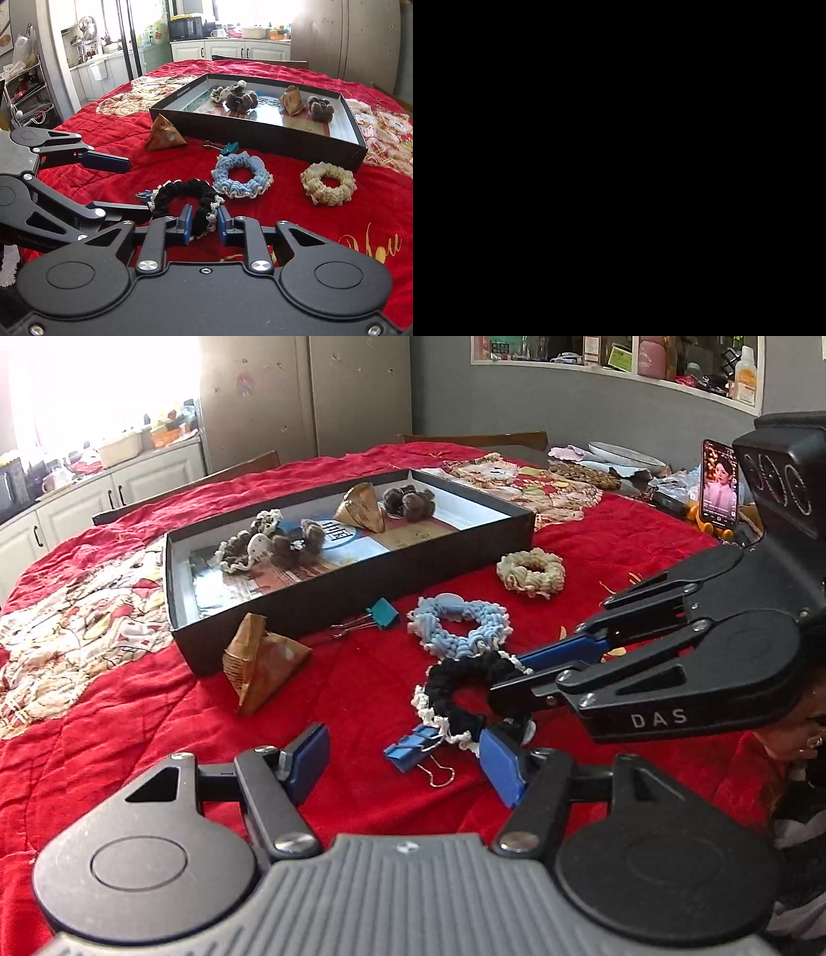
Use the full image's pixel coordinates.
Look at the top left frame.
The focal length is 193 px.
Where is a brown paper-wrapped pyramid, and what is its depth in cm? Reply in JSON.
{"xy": [165, 134], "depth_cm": 25.6}
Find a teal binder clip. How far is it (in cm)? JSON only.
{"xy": [230, 148], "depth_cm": 24.8}
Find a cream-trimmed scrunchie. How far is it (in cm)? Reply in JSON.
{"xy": [227, 93], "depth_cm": 33.7}
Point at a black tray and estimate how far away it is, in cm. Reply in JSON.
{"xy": [258, 130], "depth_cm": 23.2}
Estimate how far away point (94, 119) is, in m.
0.392
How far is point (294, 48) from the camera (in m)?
1.146
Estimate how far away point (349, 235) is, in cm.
13.7
